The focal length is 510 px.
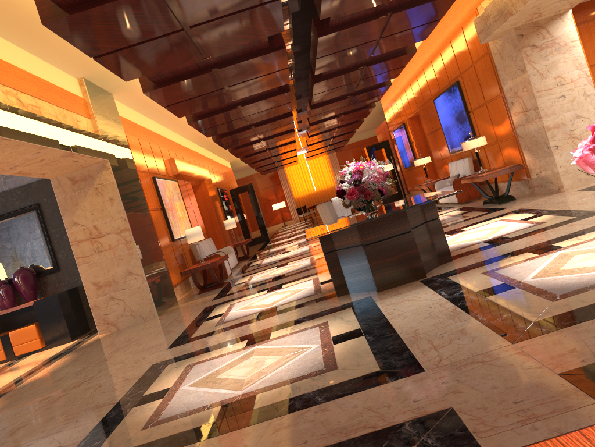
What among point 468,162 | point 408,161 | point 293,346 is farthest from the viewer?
point 408,161

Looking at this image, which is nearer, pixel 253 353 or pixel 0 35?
pixel 253 353

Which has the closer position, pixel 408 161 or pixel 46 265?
pixel 46 265

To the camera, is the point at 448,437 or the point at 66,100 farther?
the point at 66,100

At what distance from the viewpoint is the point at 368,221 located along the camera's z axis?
16.6ft

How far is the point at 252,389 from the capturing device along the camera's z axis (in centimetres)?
347

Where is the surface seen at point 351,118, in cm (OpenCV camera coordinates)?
(179, -281, 1719)

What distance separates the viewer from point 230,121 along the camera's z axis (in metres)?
11.4

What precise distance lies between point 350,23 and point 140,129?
5.94 m

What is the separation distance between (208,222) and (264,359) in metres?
12.6

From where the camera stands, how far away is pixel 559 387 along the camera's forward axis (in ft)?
7.30

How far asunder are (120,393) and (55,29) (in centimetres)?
331

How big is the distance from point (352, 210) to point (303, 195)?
790 inches

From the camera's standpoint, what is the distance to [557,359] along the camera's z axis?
8.20ft

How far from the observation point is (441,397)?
249cm

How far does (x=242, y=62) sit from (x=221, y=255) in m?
5.39

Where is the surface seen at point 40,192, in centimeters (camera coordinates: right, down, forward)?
(-482, -19, 964)

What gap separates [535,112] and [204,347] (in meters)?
6.43

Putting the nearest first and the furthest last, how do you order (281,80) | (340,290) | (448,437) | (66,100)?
(448,437)
(340,290)
(66,100)
(281,80)

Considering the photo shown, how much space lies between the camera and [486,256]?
208 inches

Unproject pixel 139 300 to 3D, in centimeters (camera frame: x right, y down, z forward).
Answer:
(-264, 162, 858)

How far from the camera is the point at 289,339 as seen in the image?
4.46 meters

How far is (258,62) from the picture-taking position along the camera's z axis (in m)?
7.67
